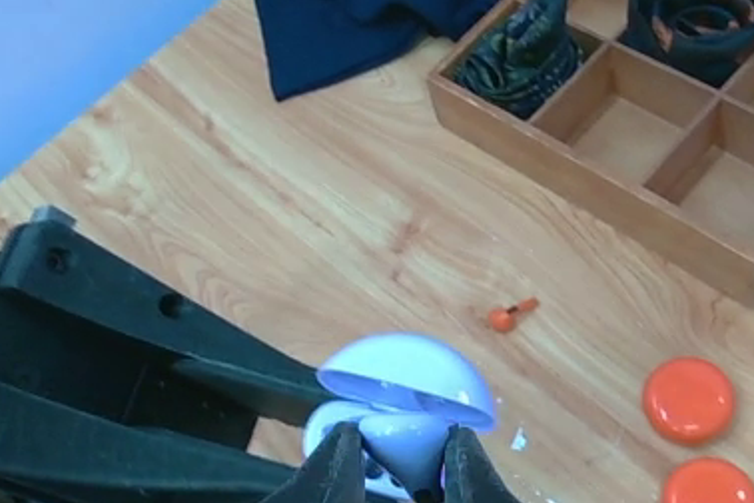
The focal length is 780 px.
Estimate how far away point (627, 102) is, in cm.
53.6
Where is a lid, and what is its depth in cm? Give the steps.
Position in the image: (401, 372)
Edge pixels: (334, 355), (489, 392)
Size in the image = √((489 - 334)² + (392 - 355)²) = 159 px
Physical size ≈ 4.0 cm
Distance from the camera = focal length · physical size / size in the image = 780 · 4.0 / 159 = 19.6 cm
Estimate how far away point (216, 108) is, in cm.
62.7
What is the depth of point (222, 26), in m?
0.67
